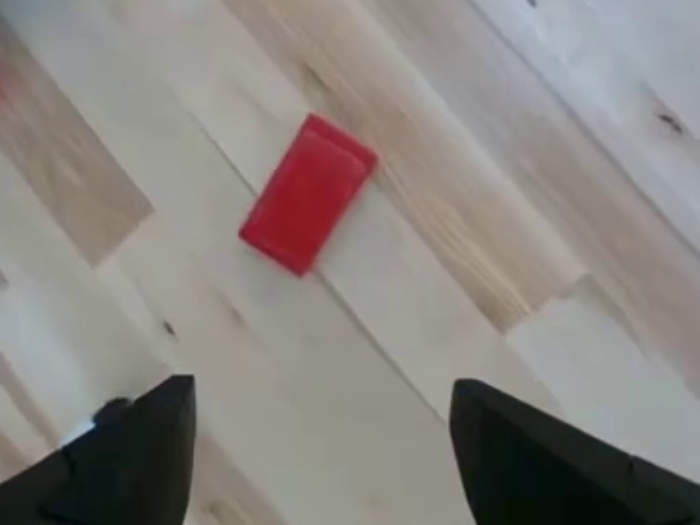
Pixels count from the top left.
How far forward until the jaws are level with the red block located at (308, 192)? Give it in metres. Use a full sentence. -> Looking down the gripper's axis, the fingertips are behind the red block located at (308, 192) by 0.164 m.
